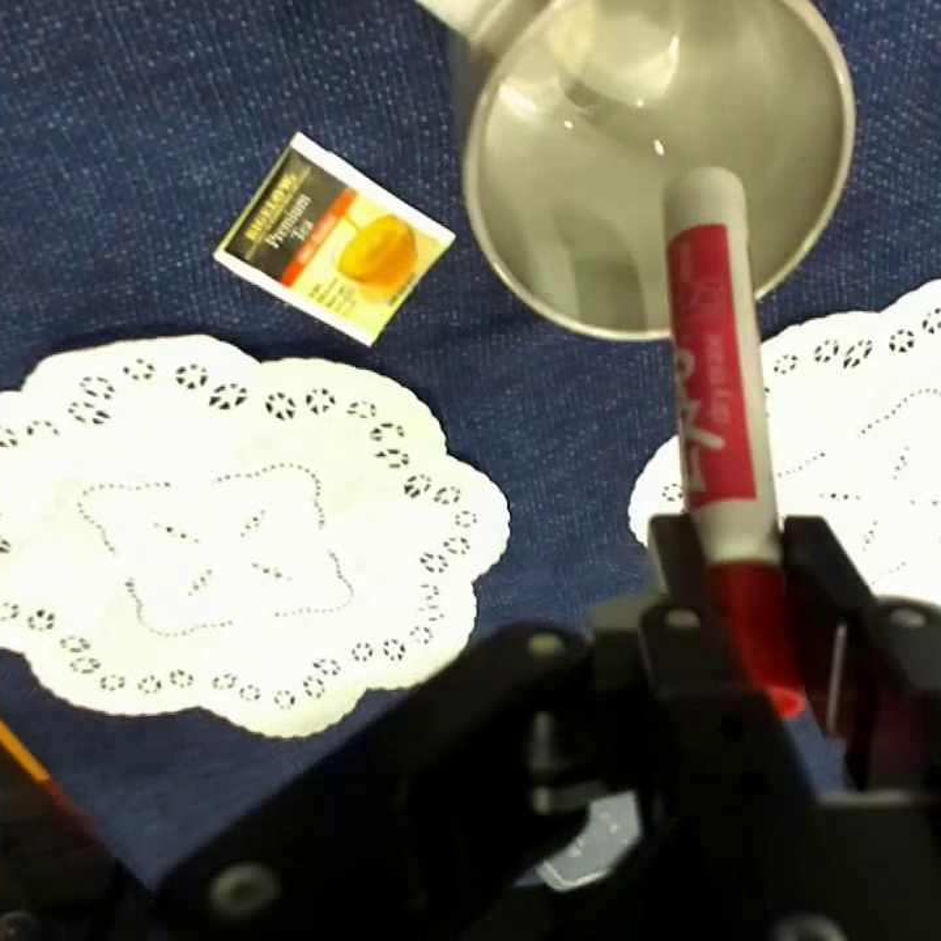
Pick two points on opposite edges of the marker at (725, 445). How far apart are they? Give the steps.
Real size ~ 1.5 cm
Endpoints: (681, 451), (766, 440)
Size in pixels = sqrt((766 - 681)**2 + (451 - 440)**2) = 86 px
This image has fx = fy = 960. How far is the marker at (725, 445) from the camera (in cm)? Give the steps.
Depth = focal length * real size / size in pixels = 960 * 1.5 / 86 = 16.7 cm
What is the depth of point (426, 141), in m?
0.32
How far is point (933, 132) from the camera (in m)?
0.35
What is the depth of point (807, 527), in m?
0.16
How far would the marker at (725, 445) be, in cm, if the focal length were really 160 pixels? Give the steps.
Depth = focal length * real size / size in pixels = 160 * 1.5 / 86 = 2.8 cm
